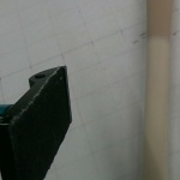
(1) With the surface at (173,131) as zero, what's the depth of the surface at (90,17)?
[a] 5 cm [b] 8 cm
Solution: a
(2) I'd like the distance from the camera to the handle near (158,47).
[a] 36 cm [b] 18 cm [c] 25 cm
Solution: b
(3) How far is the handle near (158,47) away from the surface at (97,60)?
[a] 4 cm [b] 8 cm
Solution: a
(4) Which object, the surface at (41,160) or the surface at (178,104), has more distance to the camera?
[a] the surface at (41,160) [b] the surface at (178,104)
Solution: b
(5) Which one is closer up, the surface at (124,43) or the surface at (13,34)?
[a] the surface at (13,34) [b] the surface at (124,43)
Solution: b
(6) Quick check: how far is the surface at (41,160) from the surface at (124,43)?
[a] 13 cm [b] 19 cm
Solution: a
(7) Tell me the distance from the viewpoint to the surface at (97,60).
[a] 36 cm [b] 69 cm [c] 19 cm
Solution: c
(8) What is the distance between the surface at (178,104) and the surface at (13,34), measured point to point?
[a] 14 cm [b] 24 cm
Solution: a
